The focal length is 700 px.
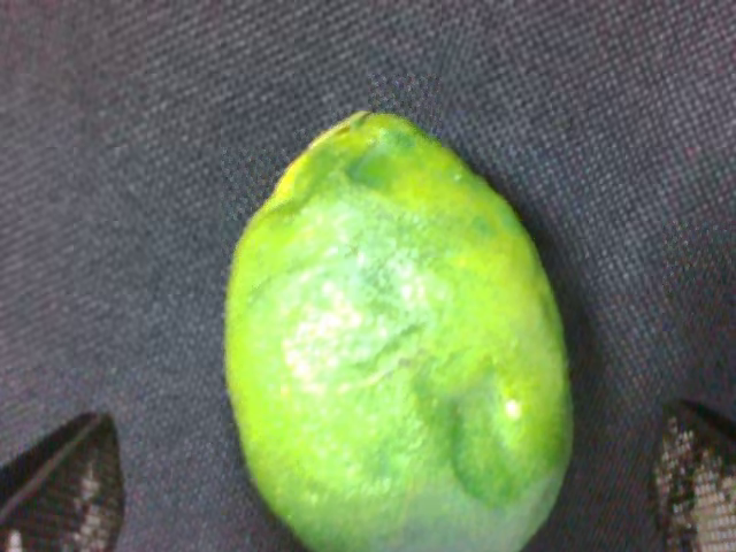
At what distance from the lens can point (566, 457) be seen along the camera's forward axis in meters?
0.129

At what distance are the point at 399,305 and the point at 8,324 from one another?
0.323 ft

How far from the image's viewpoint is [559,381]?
125 millimetres

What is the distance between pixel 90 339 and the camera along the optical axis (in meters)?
0.160

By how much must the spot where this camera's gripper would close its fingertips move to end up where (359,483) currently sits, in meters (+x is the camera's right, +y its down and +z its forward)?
(-0.004, 0.003, -0.008)

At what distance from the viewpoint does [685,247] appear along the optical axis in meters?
0.168

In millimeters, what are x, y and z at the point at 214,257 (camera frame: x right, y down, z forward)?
(-35, -5, 158)

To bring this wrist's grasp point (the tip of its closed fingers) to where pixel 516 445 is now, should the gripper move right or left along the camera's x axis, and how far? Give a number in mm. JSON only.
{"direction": "right", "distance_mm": 22}

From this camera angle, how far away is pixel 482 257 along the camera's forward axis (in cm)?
11.5

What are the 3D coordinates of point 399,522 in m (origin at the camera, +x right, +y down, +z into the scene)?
(0.005, 0.040, 0.115)

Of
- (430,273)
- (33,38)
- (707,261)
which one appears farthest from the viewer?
(707,261)

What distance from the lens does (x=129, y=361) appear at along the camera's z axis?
6.41 inches

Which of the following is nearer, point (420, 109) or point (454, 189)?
point (454, 189)

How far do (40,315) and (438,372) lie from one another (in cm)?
9.7

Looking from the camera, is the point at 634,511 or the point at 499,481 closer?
the point at 499,481

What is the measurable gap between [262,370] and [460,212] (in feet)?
0.137

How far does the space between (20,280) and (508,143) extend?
0.367 ft

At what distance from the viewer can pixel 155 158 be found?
0.494ft

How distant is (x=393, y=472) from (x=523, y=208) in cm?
7.5

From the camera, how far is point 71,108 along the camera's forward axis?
0.146 m

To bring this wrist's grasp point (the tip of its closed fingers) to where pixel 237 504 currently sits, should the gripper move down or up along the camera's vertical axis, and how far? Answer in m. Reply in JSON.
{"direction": "down", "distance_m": 0.027}

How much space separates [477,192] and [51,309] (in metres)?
0.099

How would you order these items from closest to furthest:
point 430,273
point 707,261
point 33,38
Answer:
point 430,273, point 33,38, point 707,261

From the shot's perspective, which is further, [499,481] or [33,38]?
[33,38]

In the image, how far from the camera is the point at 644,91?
0.156 metres

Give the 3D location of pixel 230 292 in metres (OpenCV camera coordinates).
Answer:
(-0.024, 0.003, 0.122)

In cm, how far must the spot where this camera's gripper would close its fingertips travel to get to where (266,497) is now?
2.3
